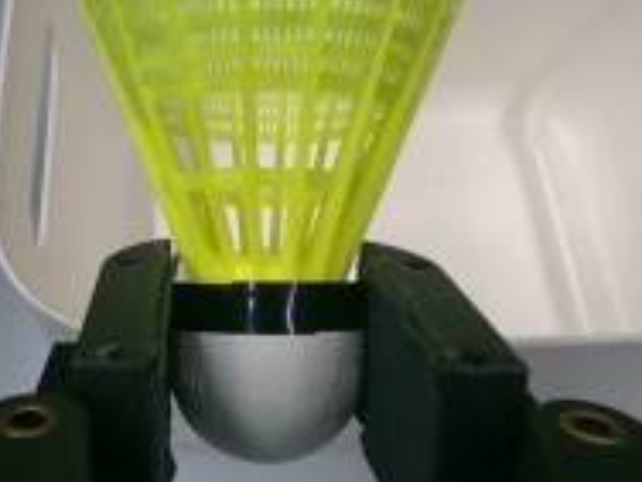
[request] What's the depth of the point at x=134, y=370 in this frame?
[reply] ~3 inches
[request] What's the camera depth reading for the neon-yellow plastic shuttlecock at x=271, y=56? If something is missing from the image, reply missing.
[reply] ~3 inches
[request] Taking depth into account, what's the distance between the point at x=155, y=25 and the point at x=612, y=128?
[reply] ~12 inches
